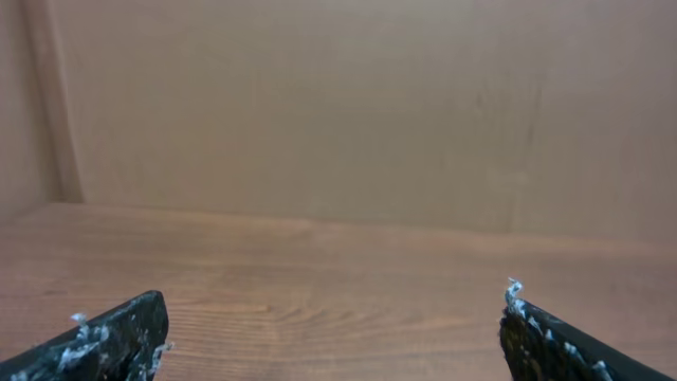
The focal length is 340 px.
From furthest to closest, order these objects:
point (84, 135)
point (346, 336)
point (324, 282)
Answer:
point (84, 135) → point (324, 282) → point (346, 336)

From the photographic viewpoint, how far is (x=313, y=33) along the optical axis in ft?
1.816

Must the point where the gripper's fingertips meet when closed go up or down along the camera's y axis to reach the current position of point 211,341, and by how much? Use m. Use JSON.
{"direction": "down", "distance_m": 0.123}

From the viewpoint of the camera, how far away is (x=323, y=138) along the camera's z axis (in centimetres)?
60.8

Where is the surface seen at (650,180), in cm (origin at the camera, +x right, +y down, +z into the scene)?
(55.8, -1.9, 61.1)

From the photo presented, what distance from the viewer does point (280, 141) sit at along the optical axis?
612 millimetres

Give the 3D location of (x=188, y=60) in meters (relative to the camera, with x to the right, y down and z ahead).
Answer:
(-0.253, -0.219, 0.574)

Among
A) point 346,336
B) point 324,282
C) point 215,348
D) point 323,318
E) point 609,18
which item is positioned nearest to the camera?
point 215,348

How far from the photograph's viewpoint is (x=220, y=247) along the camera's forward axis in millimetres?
540

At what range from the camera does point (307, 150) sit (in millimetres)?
616

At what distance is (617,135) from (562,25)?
0.216 meters

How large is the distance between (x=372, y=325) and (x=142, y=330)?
0.344m

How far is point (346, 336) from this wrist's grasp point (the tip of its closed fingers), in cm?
30.7

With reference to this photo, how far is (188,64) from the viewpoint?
1.888 ft

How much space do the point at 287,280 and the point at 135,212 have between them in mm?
365

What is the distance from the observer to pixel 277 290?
0.444 m

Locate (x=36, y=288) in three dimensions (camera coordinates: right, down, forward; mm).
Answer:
(-373, 120, 419)

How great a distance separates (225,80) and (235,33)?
0.256 ft

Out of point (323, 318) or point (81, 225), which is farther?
point (81, 225)

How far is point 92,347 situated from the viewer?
0.067m

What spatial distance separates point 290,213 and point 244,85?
24.3cm

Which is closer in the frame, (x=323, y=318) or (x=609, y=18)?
(x=323, y=318)

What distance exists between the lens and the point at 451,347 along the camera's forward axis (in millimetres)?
367

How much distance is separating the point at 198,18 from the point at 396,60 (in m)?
0.328

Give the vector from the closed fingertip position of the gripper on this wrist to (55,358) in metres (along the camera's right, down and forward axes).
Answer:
(-0.049, -0.004, -0.036)

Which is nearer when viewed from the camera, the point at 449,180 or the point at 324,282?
the point at 324,282

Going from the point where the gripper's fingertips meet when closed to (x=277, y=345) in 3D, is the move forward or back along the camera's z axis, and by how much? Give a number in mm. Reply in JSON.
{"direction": "forward", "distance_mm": 262}
